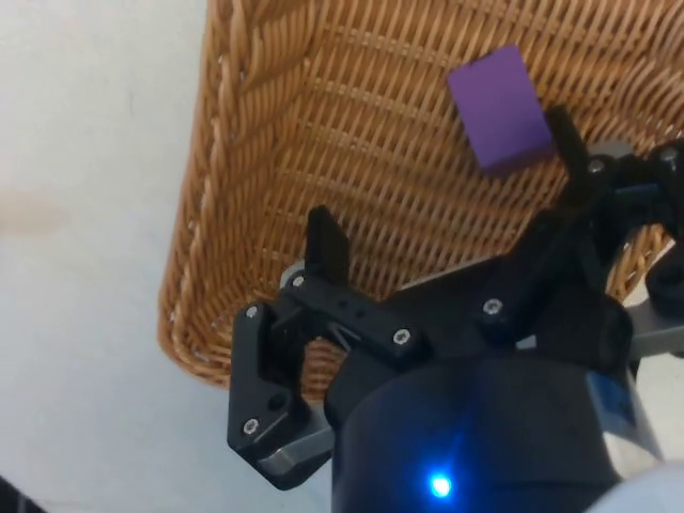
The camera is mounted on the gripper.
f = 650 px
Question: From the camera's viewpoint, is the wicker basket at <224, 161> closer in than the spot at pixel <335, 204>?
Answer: yes

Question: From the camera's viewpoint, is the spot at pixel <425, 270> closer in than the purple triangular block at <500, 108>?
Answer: no

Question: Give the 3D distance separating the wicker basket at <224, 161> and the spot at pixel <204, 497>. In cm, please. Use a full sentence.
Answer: Measured point to point, the wicker basket at <224, 161> and the spot at pixel <204, 497> are 36.6 centimetres apart.

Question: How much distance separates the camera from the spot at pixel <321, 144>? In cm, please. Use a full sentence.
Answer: From the viewpoint of this photo, the spot at pixel <321, 144> is 31.1 centimetres away.

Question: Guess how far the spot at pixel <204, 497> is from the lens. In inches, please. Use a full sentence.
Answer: The spot at pixel <204, 497> sits 21.2 inches from the camera.

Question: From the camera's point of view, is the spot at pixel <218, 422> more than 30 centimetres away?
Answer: yes

